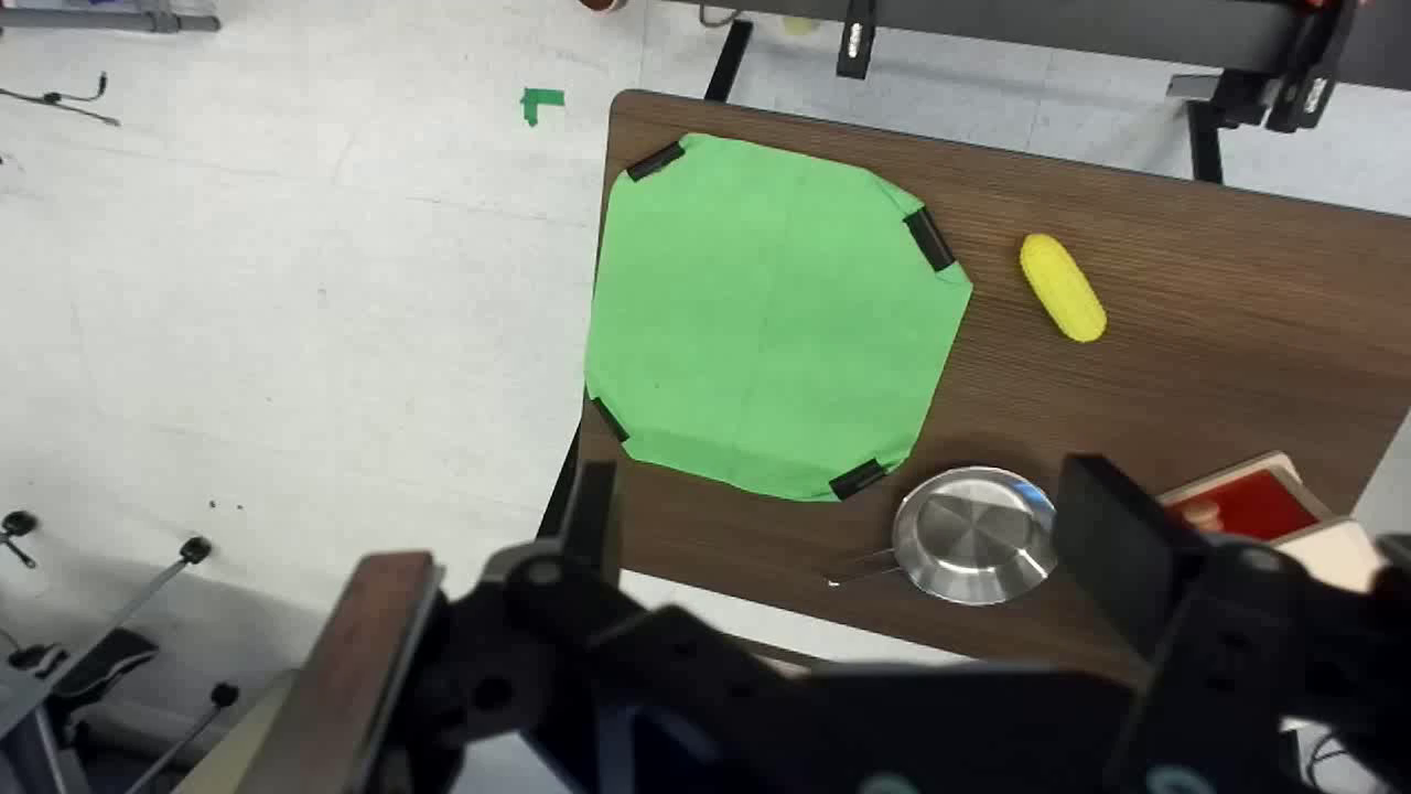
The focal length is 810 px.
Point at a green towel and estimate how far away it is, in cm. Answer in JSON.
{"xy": [772, 321], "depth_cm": 66.2}
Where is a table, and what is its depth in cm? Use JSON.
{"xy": [1245, 353], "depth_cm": 59.2}
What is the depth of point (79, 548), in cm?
205.2
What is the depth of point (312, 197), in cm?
150.6
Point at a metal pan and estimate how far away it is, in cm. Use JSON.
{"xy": [975, 534], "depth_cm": 68.4}
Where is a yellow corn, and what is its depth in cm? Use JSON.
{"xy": [1062, 287], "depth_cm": 57.4}
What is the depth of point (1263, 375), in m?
0.595
